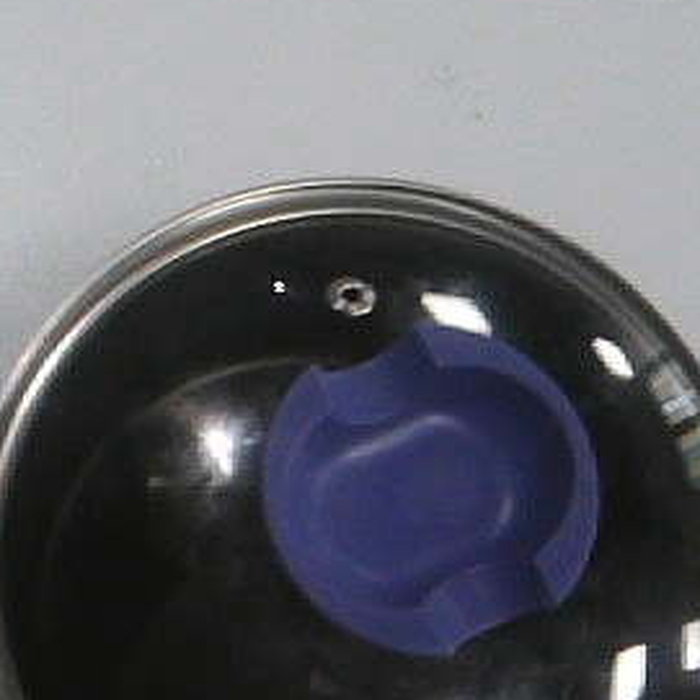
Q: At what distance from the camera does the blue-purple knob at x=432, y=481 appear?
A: 0.230 m.
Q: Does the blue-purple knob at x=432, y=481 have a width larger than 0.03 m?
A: yes
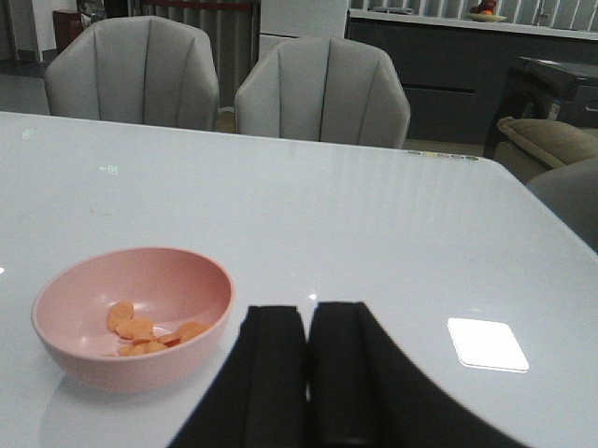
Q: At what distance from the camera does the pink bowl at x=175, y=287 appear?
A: 0.394 m.
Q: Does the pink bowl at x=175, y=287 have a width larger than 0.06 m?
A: yes
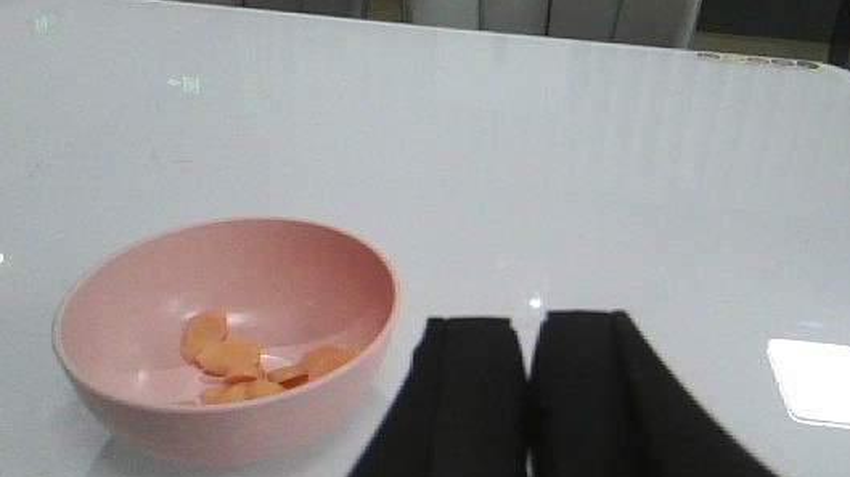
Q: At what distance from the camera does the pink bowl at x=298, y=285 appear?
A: 0.394 m.
